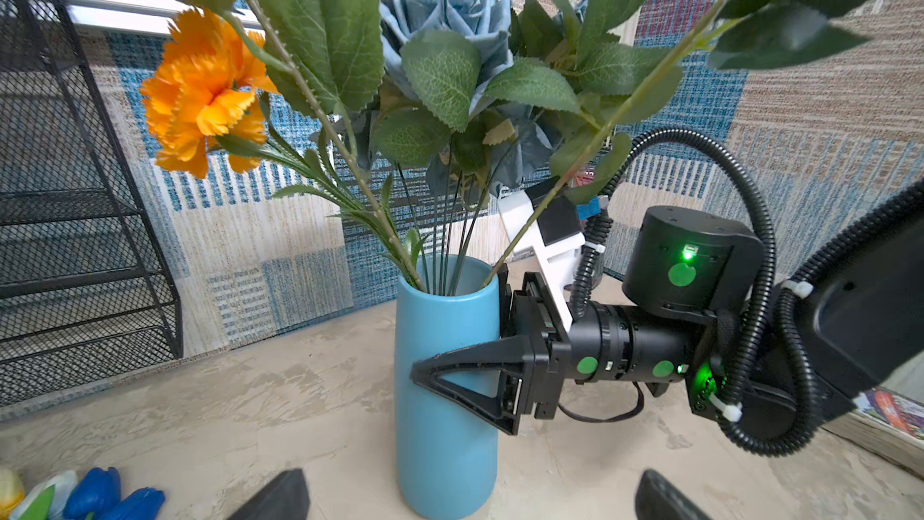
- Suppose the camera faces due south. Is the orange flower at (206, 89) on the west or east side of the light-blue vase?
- East.
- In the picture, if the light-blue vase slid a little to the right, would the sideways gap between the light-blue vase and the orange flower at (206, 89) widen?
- Yes.
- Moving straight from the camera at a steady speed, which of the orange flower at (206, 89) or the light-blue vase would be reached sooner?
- The orange flower.
